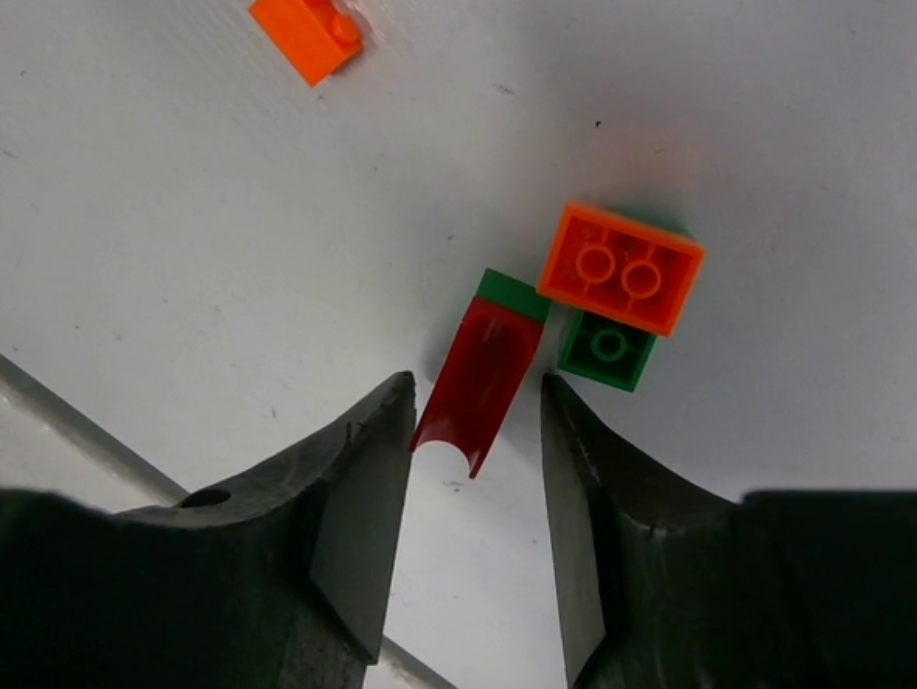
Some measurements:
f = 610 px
Is a small rightward camera yaw a good way to centre the green brick at (606, 352)?
yes
Suppose the small orange brick at (306, 22) was accidentally set down in the green brick at (606, 352)'s spot. To return it, should it go right or left in this view?
left
Using the usual image convention with the origin at the top-left corner, which has a smaller row index: the green brick at (606, 352) or the small orange brick at (306, 22)?
the small orange brick
